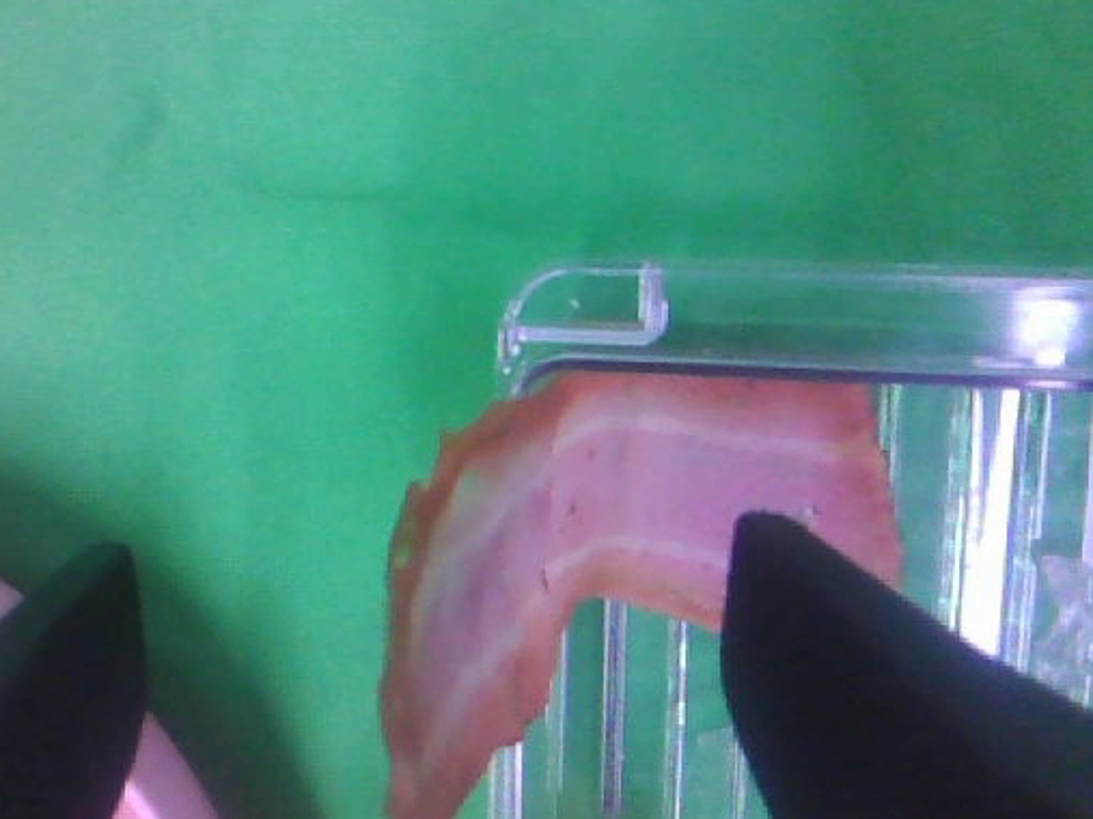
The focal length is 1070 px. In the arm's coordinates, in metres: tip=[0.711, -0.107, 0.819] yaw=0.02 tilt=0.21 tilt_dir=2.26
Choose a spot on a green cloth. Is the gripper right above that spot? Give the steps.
Green cloth: at (149, 173)
Going straight down, the gripper lands at: (413, 607)
Error right in the image ≈ -0.058 m
Error up in the image ≈ 0.041 m
Image right, in the arm's axes = (cos(yaw), sin(yaw)) = (cos(0.02), sin(0.02)) = (1.000, 0.020)
Image up, in the arm's axes = (-sin(yaw), cos(yaw)) = (-0.020, 1.000)
Move = error right * image right + error up * image up = -0.058 * (1.000, 0.020) + 0.041 * (-0.020, 1.000) = (-0.059, 0.040) m
Target = tip + move = (0.711, -0.107) + (-0.059, 0.040) = (0.652, -0.067) m
Distance to move = sqrt((-0.059)^2 + 0.040^2) = 0.071 m
Lined up (within 0.02 m)? 0.071 >= 0.02, so no
